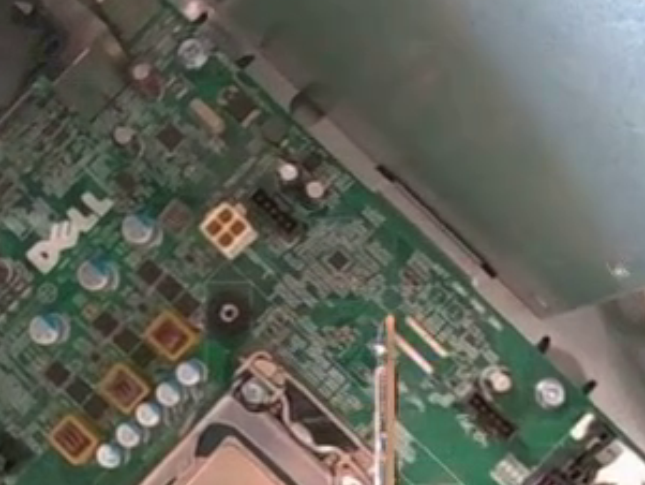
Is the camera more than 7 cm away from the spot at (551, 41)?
yep
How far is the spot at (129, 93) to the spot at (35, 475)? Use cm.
~10.5 cm
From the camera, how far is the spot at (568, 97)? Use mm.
~125 mm
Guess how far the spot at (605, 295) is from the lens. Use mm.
~178 mm
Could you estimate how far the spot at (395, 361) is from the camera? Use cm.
~22.2 cm
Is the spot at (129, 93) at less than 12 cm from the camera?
nope
